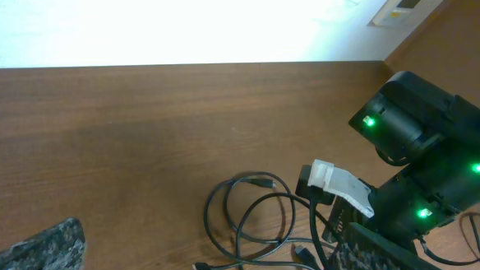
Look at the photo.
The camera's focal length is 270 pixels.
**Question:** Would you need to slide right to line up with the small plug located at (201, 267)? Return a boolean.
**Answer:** False

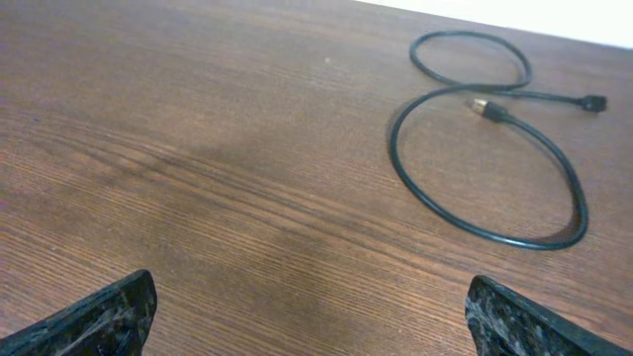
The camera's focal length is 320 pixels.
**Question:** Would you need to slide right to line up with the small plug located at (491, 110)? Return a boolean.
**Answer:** True

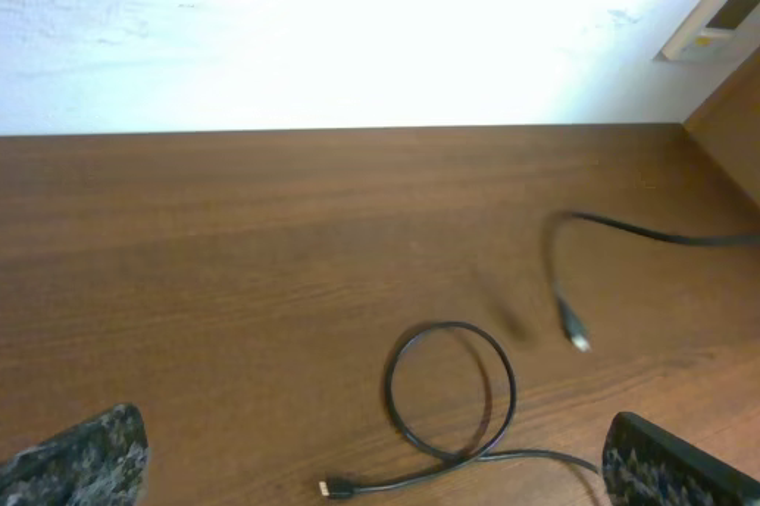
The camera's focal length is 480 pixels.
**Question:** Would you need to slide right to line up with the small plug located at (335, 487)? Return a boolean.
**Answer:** False

